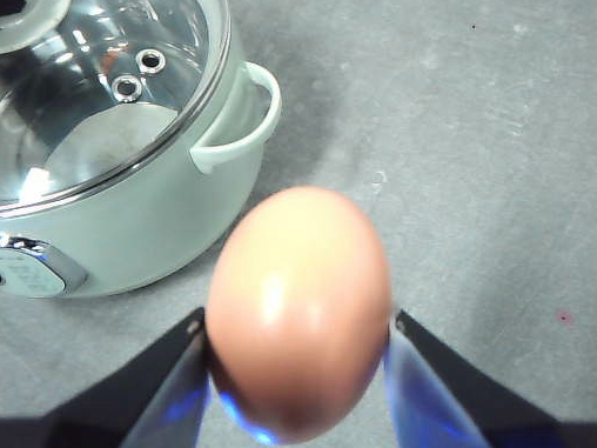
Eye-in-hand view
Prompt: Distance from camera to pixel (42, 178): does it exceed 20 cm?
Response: Yes

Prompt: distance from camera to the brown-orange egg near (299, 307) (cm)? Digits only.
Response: 10.2

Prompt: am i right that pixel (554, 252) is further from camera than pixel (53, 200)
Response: Yes

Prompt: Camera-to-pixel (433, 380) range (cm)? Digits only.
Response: 9.5

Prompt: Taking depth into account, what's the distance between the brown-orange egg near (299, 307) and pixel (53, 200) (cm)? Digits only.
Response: 21.4

